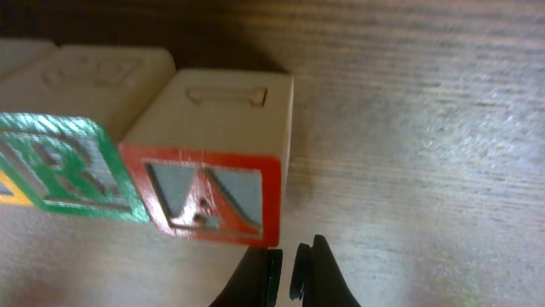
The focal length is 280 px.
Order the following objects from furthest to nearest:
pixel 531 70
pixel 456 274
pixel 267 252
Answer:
pixel 456 274
pixel 267 252
pixel 531 70

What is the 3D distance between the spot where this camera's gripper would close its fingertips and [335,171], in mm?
36

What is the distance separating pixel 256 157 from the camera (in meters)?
0.047

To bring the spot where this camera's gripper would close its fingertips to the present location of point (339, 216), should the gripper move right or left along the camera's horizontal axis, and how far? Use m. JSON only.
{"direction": "right", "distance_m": 0.026}

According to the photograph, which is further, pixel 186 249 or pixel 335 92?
pixel 186 249

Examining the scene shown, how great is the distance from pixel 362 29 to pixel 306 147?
0.118 feet

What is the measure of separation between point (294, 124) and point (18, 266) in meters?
0.225

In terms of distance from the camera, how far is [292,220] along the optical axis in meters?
0.110

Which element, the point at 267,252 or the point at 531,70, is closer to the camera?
the point at 531,70

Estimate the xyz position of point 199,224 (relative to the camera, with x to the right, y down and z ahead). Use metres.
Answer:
(-0.016, 0.016, 0.061)

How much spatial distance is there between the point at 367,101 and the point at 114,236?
13.8 cm

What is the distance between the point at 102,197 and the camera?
0.201 feet

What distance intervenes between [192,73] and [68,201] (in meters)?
0.042

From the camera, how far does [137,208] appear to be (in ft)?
0.204

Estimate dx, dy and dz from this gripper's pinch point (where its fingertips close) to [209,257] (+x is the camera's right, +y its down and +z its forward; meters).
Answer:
(-0.031, 0.018, 0.046)

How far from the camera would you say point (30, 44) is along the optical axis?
0.069 metres

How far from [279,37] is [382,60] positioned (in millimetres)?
25

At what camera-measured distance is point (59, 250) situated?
0.161 m

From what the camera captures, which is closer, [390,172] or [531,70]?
[531,70]

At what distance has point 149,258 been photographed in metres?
0.151

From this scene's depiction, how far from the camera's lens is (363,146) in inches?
3.20

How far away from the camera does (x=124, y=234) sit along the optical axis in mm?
138

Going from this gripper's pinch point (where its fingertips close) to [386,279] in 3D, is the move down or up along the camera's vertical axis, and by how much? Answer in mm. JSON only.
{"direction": "down", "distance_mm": 26}

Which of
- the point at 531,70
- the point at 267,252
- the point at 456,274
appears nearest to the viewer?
the point at 531,70

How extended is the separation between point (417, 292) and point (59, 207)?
155 mm

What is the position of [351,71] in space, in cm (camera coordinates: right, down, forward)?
(2.0, -2.0, 6.7)

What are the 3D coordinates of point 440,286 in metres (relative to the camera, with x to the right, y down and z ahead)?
(0.081, 0.064, 0.130)
